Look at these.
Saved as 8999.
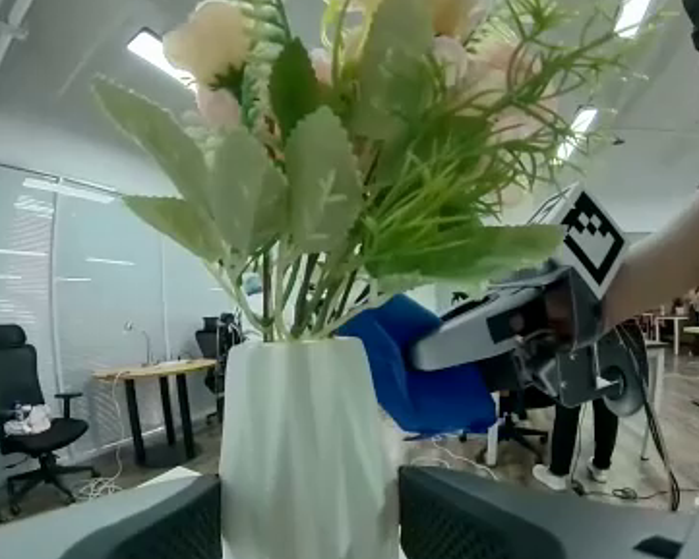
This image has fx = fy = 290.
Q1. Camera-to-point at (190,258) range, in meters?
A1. about 3.02 m

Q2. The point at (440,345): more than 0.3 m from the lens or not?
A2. no

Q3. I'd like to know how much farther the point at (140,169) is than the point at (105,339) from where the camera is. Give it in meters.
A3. about 0.58 m

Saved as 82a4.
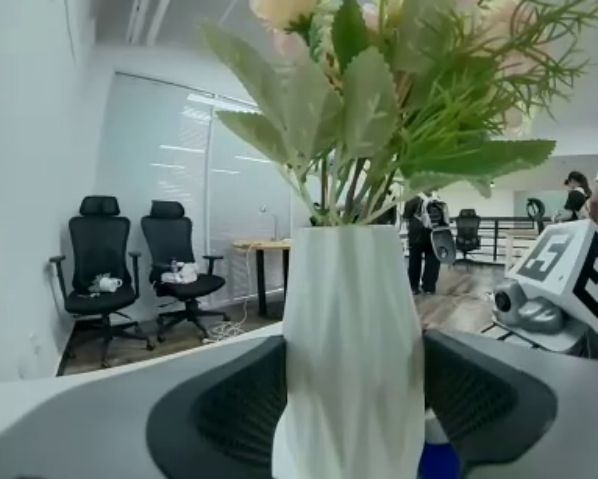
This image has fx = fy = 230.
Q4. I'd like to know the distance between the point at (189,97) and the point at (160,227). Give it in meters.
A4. about 1.37 m

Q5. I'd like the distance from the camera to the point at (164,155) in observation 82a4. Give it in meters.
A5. about 2.19 m

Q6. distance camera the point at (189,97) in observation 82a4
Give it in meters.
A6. about 2.23 m

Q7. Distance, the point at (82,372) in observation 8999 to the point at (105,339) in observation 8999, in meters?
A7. about 0.35 m

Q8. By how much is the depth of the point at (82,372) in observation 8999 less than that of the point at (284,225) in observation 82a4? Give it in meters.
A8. 1.44 m

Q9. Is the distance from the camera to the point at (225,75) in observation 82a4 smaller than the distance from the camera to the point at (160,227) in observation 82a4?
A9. no

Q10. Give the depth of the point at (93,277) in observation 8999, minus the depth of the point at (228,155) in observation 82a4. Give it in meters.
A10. -0.66 m

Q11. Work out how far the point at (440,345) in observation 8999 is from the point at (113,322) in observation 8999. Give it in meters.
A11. about 2.80 m

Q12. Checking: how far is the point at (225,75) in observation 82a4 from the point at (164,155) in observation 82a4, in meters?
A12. about 1.16 m

